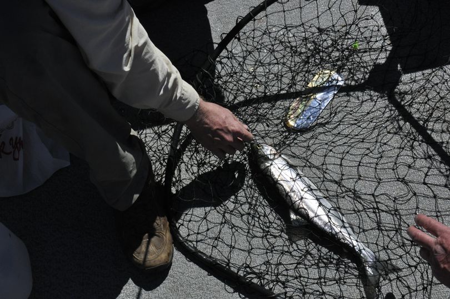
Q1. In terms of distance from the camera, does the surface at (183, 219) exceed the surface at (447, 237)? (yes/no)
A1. yes

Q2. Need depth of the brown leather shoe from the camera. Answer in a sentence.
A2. It's roughly 1.75 m from the lens.

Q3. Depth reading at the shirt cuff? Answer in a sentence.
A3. I'd estimate 1.53 m.

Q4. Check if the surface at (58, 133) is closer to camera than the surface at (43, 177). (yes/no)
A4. yes

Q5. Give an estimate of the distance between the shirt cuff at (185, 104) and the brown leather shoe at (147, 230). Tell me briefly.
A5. Looks like 0.41 m.

